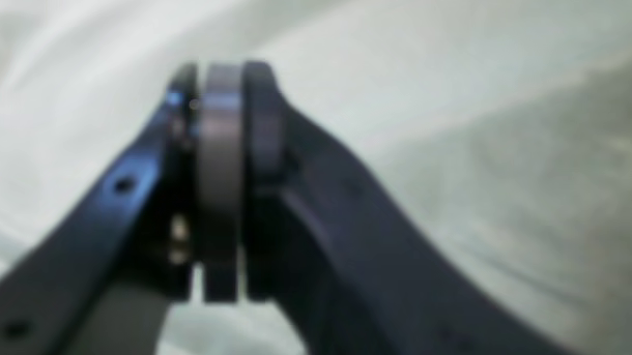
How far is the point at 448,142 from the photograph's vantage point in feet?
0.75

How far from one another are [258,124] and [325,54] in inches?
6.66

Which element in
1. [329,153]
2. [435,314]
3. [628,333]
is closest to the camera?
[435,314]

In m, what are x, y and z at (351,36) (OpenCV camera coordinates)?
(0.015, -0.063, 0.254)

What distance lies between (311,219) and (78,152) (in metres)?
0.21

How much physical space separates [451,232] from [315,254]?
0.15 metres

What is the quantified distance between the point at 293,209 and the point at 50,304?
3.5 centimetres

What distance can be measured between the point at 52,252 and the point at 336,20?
21.2cm

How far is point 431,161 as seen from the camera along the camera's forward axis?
0.23m

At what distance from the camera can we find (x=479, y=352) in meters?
0.06

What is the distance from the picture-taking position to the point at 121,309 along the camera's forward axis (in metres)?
0.07

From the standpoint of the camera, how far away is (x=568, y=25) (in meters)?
0.24

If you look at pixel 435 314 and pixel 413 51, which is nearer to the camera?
pixel 435 314

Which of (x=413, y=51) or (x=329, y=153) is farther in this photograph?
(x=413, y=51)

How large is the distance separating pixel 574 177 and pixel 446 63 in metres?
0.07

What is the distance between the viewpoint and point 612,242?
0.21m

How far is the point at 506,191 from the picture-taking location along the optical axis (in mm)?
219

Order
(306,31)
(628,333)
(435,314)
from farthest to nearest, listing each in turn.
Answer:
(306,31)
(628,333)
(435,314)

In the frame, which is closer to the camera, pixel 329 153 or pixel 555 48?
pixel 329 153

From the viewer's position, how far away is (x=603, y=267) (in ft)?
0.67

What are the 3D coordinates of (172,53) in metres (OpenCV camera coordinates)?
(-0.070, -0.061, 0.268)

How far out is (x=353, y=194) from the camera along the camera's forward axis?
0.08m

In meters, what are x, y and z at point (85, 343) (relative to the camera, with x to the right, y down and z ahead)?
(-0.026, 0.018, 0.061)
